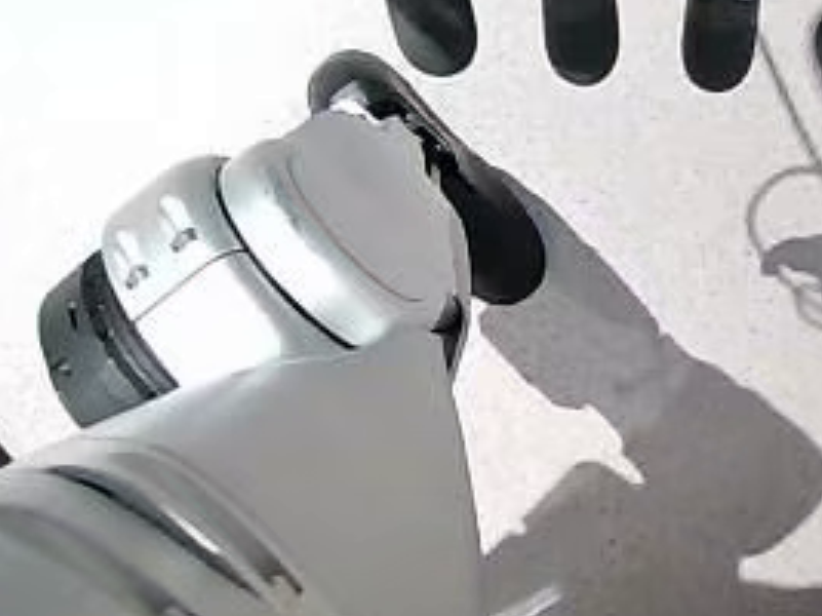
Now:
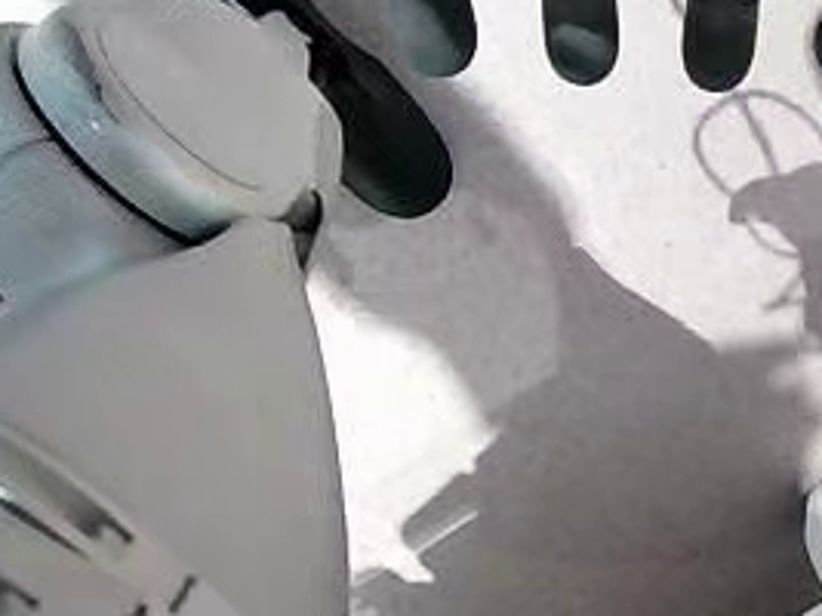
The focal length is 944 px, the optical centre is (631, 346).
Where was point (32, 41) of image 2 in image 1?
[232, 169]
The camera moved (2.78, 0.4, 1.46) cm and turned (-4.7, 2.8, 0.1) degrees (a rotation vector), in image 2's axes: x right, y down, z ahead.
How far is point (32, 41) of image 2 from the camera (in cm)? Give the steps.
Match in image 1: (232, 169)
Lens distortion: too large to triangulate
Depth by eye ≈ 24.1 cm
